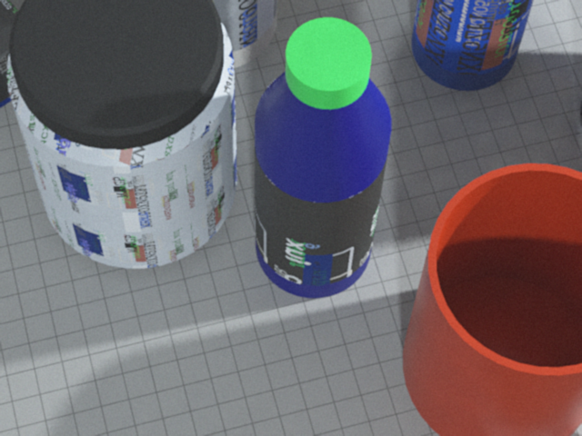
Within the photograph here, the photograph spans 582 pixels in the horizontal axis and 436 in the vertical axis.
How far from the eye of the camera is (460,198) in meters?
0.561

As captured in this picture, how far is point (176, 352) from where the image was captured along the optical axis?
64.7cm

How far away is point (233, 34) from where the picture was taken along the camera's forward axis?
682 mm

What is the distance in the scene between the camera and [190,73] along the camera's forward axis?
22.15 inches

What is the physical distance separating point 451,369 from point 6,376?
0.650ft

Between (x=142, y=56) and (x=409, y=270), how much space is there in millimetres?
171

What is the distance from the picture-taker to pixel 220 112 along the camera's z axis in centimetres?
57.9

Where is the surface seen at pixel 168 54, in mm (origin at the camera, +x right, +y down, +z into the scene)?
(-47, -62, 566)

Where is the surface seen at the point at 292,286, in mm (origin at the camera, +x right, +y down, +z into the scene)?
(1, 30, 651)

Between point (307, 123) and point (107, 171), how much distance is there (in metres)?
0.085

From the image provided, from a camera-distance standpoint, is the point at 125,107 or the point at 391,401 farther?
the point at 391,401

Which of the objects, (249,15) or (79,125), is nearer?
(79,125)

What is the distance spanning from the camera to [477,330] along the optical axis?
0.650 m

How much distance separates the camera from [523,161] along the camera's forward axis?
69.0cm

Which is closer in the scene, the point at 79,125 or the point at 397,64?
the point at 79,125

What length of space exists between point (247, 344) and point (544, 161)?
16.4 centimetres

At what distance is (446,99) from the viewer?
0.703 meters
